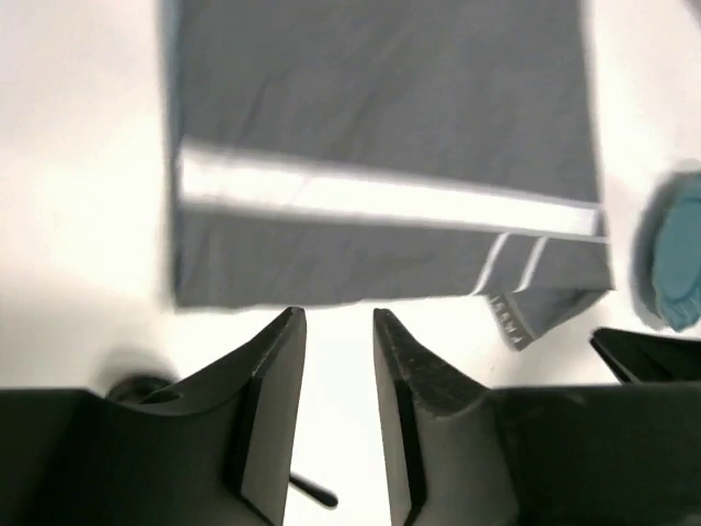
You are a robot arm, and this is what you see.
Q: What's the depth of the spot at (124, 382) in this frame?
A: 25.3 cm.
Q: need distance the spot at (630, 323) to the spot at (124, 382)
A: 56.2 cm.
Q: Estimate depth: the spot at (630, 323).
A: 53.5 cm.
